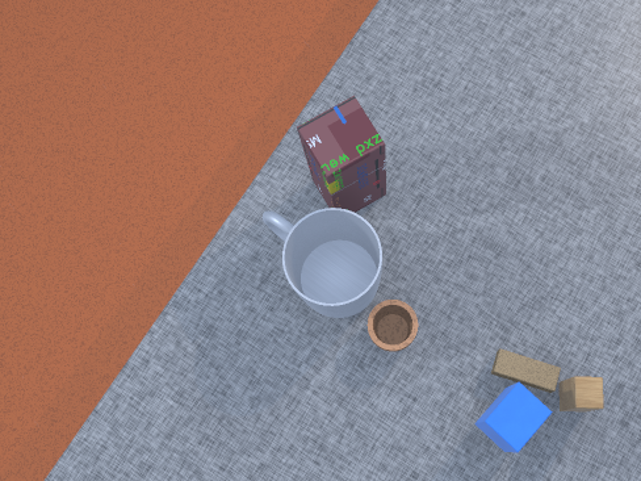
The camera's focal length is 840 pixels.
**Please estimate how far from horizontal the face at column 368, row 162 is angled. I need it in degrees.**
about 90°

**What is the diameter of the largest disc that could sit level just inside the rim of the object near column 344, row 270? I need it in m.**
about 0.081 m

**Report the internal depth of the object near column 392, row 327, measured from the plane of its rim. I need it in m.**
about 0.035 m

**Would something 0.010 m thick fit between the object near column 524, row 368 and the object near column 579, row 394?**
no

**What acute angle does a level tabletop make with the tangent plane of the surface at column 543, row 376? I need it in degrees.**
about 0°

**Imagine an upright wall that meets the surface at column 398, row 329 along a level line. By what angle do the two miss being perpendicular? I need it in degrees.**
about 0°

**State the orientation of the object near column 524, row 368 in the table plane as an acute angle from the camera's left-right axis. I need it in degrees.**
about 19°

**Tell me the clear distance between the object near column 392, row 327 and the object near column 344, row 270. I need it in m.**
about 0.008 m

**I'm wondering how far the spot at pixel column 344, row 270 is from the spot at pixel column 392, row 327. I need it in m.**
about 0.072 m

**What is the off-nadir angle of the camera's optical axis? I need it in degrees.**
about 14°

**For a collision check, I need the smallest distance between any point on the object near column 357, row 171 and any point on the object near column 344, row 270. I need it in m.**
about 0.012 m

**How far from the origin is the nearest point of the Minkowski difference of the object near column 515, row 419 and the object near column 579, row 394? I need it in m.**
about 0.023 m

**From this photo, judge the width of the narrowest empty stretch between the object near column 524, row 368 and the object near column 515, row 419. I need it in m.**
about 0.008 m

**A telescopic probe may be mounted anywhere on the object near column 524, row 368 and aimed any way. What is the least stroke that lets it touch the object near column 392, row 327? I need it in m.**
about 0.077 m

